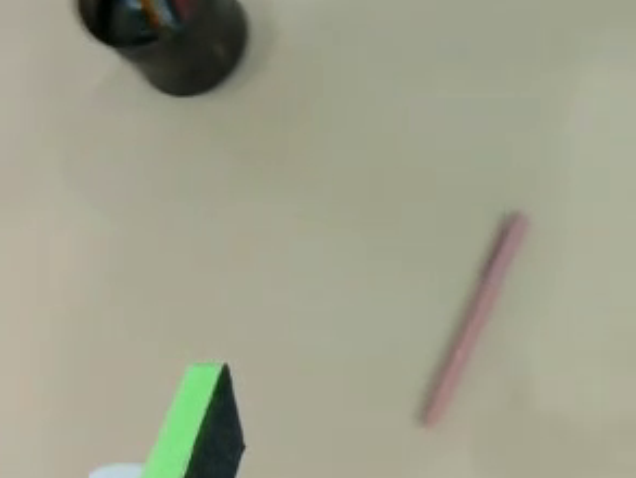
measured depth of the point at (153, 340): 50 centimeters
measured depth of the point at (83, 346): 51 centimeters
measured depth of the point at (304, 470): 48 centimeters
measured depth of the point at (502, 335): 47 centimeters
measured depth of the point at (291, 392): 49 centimeters
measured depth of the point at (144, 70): 48 centimeters
